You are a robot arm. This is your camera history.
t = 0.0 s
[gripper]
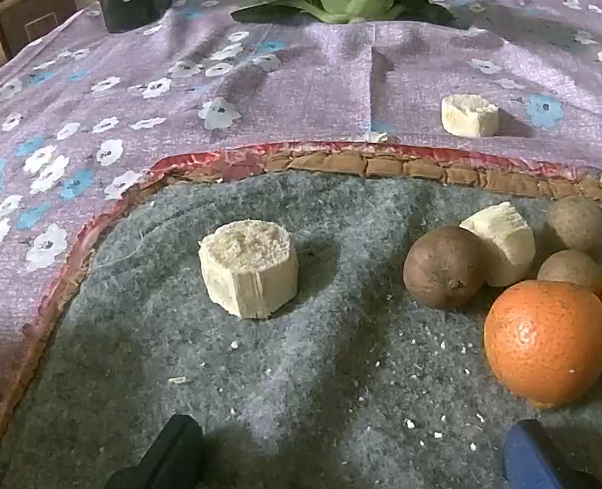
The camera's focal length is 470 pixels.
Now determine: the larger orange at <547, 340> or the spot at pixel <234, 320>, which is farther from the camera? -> the spot at pixel <234, 320>
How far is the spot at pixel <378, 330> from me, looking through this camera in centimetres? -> 13.1 cm
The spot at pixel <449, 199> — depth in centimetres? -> 16.4 cm
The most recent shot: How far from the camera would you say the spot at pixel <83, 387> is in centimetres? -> 12.5 cm
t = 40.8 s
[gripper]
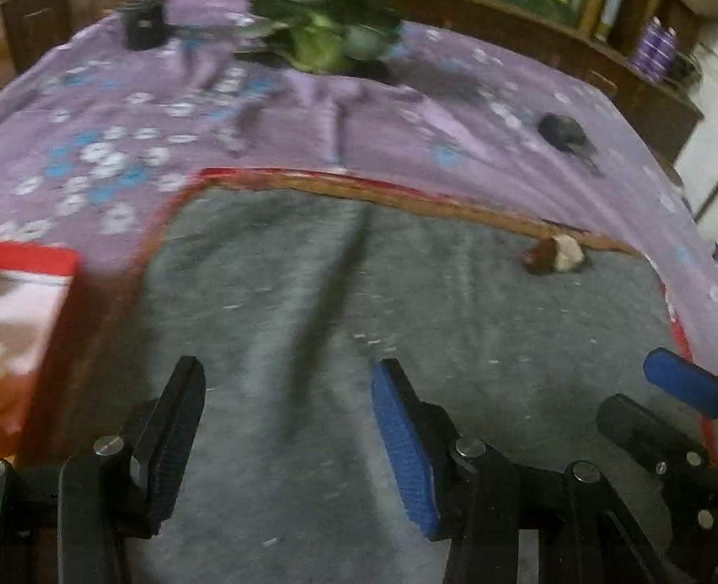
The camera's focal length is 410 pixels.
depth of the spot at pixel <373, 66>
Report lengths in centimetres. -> 39.8 cm
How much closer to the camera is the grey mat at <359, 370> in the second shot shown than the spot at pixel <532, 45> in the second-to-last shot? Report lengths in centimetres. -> 10.5 cm
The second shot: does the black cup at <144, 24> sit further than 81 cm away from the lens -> no
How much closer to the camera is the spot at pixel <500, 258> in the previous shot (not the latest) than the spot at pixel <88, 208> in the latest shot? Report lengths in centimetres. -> 9.5 cm
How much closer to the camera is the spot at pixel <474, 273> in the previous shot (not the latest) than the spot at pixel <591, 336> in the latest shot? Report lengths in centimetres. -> 11.7 cm
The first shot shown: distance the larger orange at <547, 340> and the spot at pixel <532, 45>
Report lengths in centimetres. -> 29.1 cm
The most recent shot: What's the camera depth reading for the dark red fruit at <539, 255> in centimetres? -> 25.2 cm
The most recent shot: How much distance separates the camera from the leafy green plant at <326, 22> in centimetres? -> 32.9 cm
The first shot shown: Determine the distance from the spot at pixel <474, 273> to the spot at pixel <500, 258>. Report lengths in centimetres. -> 1.1 cm
